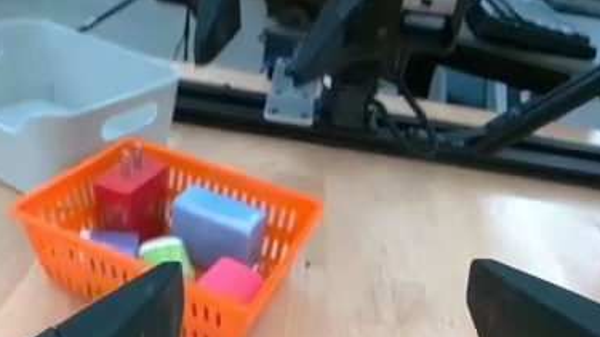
Which way, right or left, should you tell someone standing in front of the camera and facing it to turn so the red plug block at [132, 184] is straight ahead?
Answer:
right
To put the red plug block at [132, 184] at the image centre by sliding the object itself, should it move left or right?
Answer:
right
